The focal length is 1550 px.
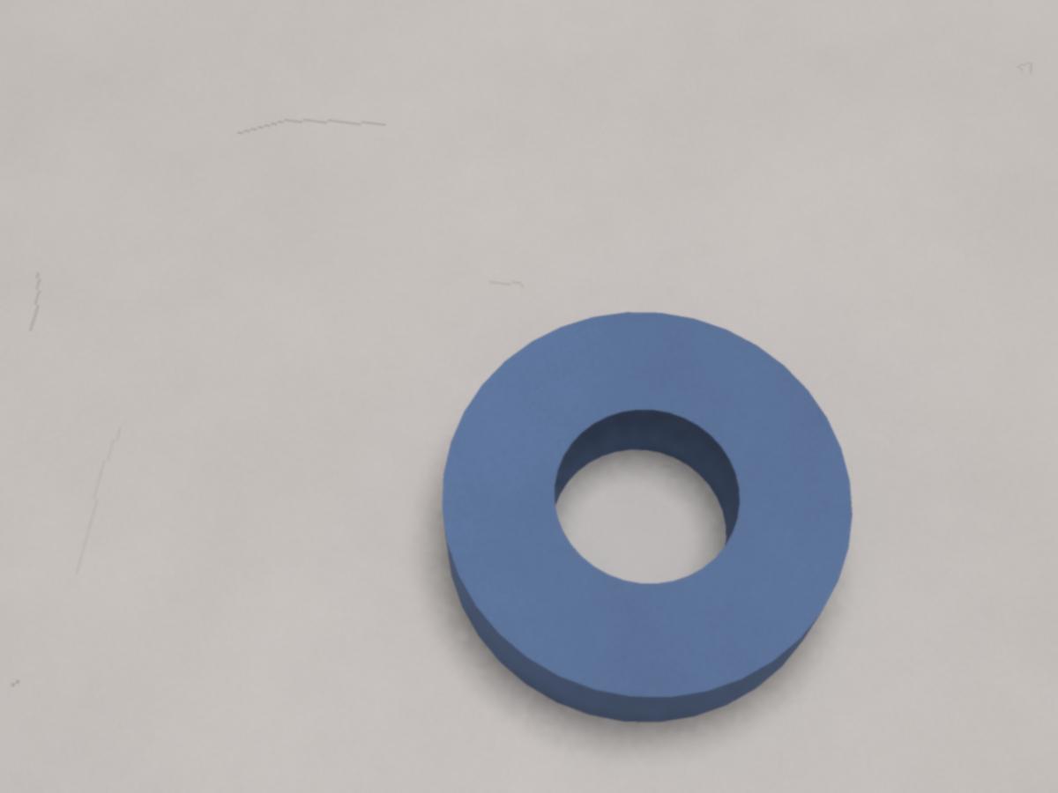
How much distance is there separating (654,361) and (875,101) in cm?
8.8

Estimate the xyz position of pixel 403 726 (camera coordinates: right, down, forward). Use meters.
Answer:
(-0.022, 0.057, 0.270)

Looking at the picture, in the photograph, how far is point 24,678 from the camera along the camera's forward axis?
27.3cm

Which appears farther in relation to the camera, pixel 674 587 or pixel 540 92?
pixel 540 92

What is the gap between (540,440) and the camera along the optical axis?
27.2 centimetres

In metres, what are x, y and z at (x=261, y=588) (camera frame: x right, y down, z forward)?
(-0.048, 0.035, 0.280)

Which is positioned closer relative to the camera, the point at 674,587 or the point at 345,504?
the point at 674,587

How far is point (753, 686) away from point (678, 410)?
0.05 meters

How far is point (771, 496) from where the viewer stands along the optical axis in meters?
0.27

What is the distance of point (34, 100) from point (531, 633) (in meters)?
0.16

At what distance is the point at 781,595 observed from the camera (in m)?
0.26

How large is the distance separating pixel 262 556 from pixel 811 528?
9.9 centimetres

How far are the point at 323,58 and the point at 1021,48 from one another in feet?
0.49

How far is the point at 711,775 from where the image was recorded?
0.27 metres

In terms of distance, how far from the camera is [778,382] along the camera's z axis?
277 millimetres

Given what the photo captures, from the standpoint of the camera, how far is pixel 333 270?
1.007 feet

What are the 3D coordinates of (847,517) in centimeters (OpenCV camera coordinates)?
(5.5, 2.1, 26.7)

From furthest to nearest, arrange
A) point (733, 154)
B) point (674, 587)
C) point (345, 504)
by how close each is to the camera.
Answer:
point (733, 154) > point (345, 504) > point (674, 587)

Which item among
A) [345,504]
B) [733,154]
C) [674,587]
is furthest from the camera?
[733,154]

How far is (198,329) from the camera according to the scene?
30.1 centimetres

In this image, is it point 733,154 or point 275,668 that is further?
point 733,154

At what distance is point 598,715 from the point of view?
0.27 m

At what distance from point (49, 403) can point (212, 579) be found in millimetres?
48
